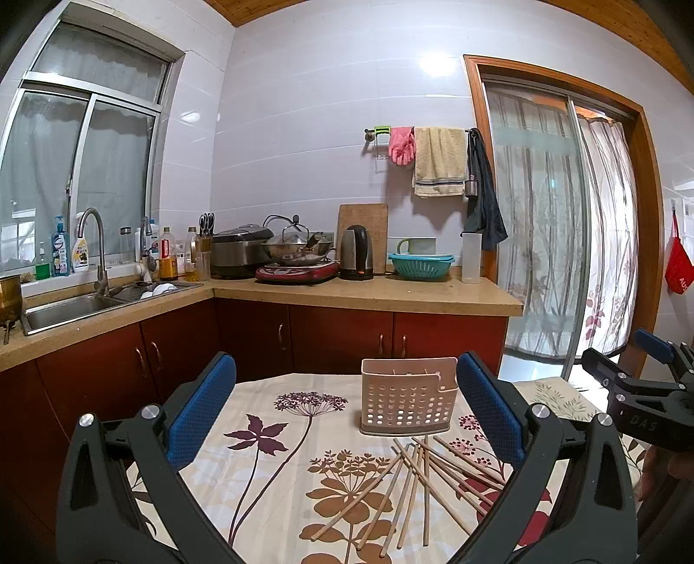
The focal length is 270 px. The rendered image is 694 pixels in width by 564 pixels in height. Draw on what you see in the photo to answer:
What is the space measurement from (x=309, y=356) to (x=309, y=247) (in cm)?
40.3

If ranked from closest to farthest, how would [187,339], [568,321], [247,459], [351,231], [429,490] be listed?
[429,490] < [247,459] < [187,339] < [351,231] < [568,321]

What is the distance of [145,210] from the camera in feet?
4.042

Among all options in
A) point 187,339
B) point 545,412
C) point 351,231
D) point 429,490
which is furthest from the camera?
point 351,231

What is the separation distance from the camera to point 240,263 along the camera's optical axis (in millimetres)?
1153

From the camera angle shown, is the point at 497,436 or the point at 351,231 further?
the point at 351,231

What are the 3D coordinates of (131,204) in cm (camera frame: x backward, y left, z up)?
(-115.6, 127.8, 44.5)

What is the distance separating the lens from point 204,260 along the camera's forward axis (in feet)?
3.772

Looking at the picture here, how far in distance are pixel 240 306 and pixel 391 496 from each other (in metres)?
0.858

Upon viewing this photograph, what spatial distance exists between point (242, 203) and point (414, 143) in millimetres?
1080

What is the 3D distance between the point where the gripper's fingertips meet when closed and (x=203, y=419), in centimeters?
7.6

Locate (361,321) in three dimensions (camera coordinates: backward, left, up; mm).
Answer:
(-850, -46, -133)

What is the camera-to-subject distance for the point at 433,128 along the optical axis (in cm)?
110.2

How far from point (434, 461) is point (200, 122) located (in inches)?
81.83

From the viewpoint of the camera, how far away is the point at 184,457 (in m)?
0.061

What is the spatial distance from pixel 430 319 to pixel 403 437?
0.414m

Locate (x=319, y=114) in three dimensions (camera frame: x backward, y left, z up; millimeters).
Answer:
(-1334, 160, 961)

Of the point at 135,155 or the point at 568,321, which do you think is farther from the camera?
the point at 568,321

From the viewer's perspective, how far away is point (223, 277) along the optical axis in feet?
3.899

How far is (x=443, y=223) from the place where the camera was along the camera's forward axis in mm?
1259

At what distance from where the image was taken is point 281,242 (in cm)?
106.5

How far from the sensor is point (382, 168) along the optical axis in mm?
1297

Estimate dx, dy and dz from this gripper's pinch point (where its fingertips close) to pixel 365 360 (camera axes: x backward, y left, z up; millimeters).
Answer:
(-363, -36, -119)

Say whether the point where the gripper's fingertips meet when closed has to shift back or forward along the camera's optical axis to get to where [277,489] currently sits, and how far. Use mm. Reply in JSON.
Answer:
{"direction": "forward", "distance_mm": 183}

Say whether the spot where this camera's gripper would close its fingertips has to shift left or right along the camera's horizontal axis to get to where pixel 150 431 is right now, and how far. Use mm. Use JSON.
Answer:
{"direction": "left", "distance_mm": 58}

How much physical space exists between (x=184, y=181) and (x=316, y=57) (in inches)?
46.03

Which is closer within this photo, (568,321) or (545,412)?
(545,412)
